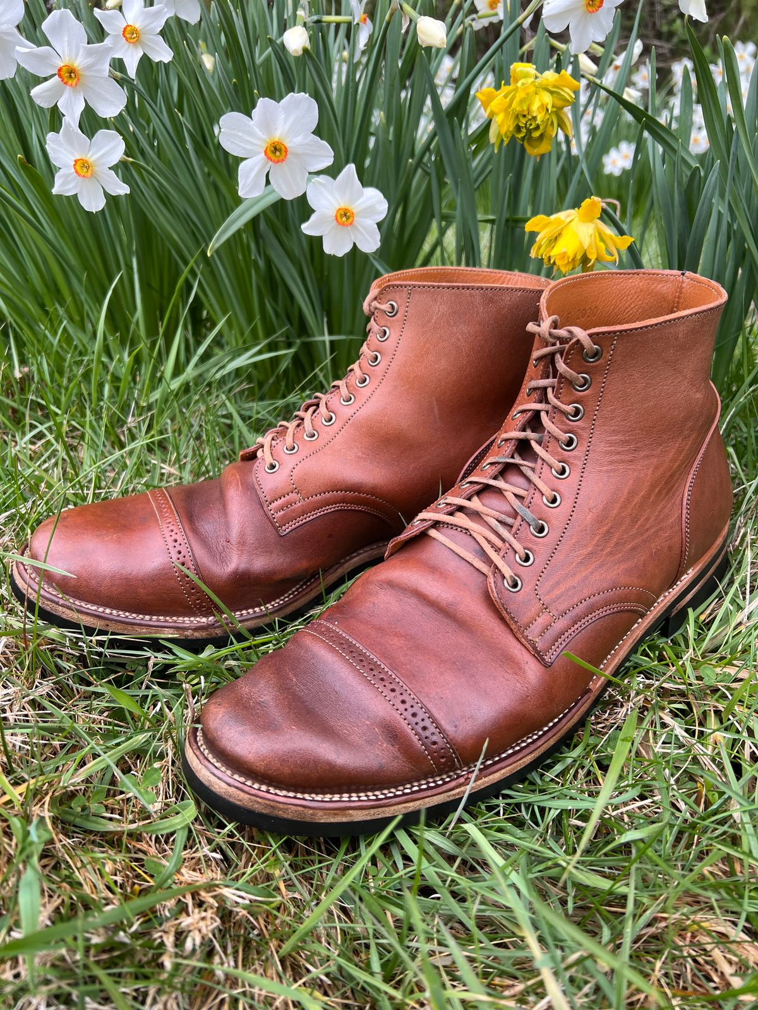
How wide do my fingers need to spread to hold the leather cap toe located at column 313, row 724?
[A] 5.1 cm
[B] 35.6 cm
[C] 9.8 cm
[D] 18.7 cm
[C] 9.8 cm
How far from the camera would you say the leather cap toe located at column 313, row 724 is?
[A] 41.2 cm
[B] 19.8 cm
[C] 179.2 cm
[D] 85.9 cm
[A] 41.2 cm
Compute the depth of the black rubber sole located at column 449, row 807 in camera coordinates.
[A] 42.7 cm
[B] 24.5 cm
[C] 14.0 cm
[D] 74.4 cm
[A] 42.7 cm
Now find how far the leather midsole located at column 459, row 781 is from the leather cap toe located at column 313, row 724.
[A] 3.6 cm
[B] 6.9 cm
[B] 6.9 cm
